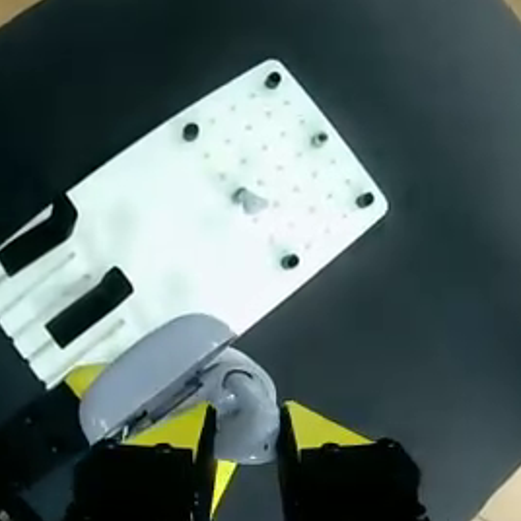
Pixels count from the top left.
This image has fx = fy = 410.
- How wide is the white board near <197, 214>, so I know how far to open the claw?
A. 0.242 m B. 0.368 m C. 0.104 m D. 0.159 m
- D
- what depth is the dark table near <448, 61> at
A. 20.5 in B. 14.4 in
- B
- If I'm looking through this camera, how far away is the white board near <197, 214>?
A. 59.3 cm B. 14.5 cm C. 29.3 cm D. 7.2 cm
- C
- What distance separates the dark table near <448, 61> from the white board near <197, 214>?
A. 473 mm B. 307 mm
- B
